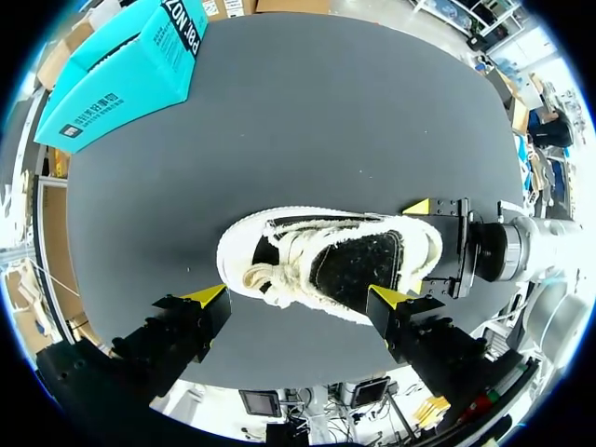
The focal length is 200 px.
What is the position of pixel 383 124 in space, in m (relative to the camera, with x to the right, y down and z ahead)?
(0.118, -0.134, 0.238)

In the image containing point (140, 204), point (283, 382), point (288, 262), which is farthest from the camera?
point (283, 382)

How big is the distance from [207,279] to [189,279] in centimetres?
2.8

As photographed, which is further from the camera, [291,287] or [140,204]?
[140,204]

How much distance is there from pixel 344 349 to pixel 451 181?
0.32m

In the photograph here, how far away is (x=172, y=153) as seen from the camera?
0.22 m

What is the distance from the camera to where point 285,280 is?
5.99 inches

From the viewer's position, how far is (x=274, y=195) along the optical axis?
23.1 cm

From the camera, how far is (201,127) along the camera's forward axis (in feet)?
0.73

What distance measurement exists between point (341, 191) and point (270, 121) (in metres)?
0.13

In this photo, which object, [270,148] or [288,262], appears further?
[270,148]

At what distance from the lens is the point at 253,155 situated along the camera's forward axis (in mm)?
228

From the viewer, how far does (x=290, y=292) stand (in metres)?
0.15

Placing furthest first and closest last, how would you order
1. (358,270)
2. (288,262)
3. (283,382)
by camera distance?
(283,382), (288,262), (358,270)

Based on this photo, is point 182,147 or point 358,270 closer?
point 358,270

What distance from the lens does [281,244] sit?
0.529ft

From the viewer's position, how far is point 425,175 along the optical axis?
0.24 m

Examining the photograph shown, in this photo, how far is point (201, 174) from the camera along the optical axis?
0.22m

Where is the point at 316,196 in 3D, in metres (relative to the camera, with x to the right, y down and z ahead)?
(0.020, -0.027, 0.234)

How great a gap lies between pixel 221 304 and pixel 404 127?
0.31 meters

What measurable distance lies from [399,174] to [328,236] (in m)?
0.17

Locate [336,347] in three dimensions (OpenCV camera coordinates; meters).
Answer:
(0.055, 0.191, 0.243)

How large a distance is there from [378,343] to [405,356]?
0.25 m
